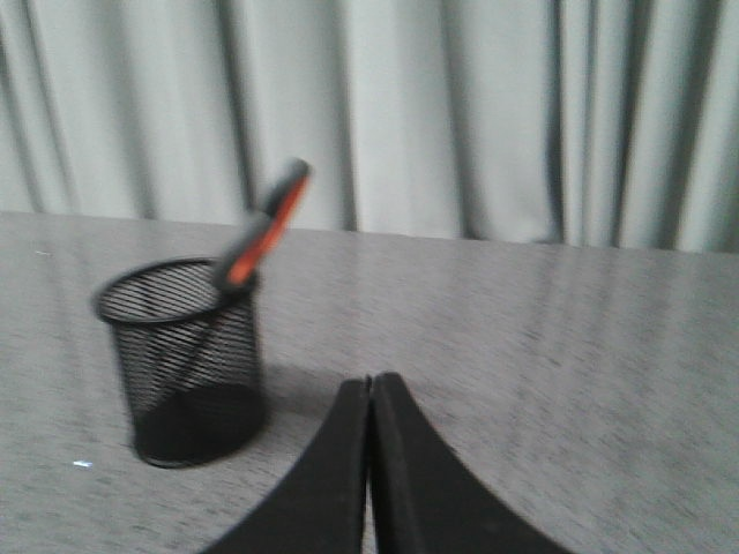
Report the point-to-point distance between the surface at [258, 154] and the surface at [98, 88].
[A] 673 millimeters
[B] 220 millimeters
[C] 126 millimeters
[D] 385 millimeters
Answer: [B] 220 millimeters
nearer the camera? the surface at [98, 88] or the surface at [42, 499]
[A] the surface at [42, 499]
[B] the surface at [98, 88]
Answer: [A] the surface at [42, 499]
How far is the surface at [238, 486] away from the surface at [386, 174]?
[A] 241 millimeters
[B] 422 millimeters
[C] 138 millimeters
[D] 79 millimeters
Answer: [B] 422 millimeters
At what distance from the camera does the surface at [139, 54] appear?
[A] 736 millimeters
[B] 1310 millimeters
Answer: [A] 736 millimeters
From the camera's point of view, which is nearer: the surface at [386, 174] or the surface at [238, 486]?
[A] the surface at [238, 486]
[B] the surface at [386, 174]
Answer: [A] the surface at [238, 486]
